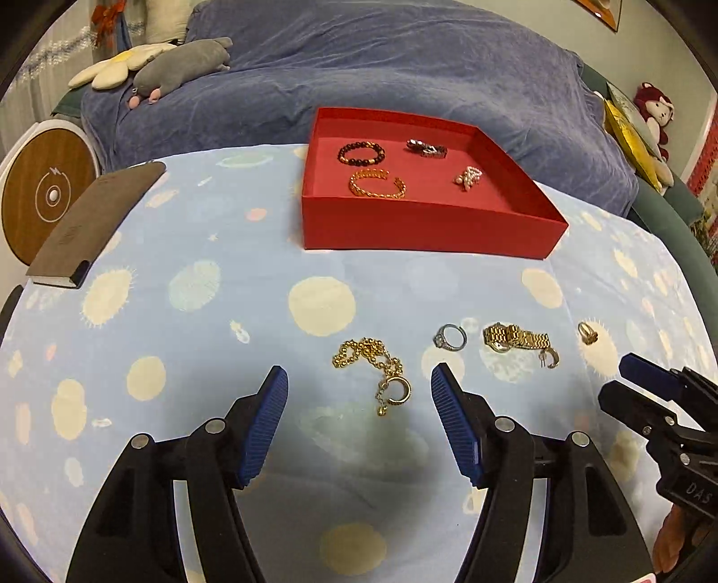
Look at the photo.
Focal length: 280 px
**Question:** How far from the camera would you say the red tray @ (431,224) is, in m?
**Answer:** 0.20 metres

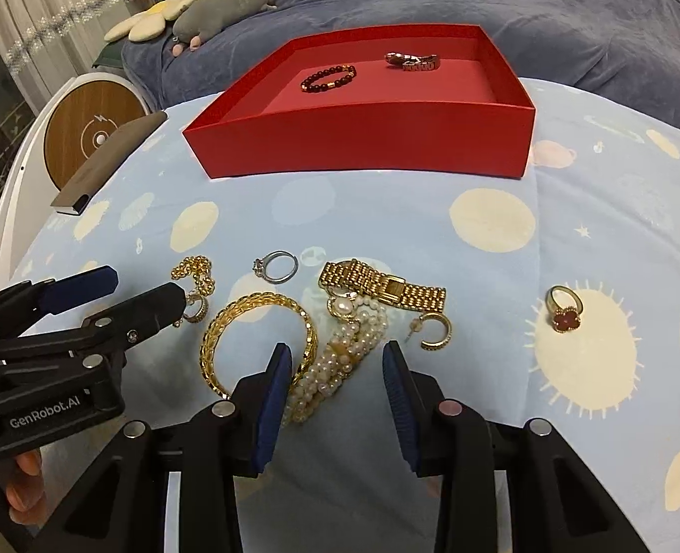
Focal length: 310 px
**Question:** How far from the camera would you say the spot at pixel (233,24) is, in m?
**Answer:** 0.79 metres

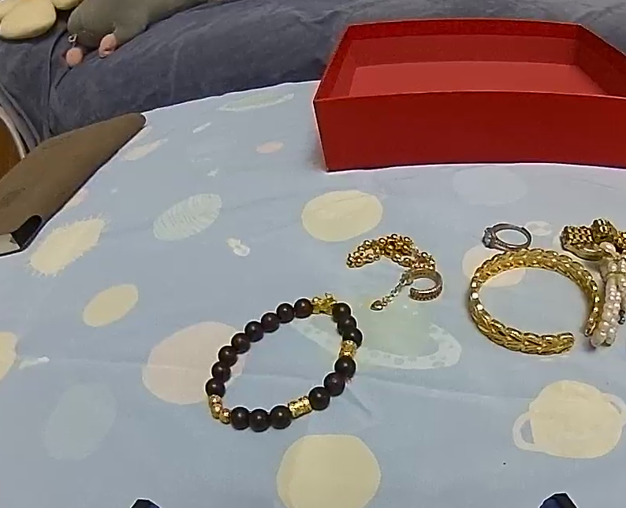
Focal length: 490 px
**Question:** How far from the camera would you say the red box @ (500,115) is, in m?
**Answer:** 0.27 metres

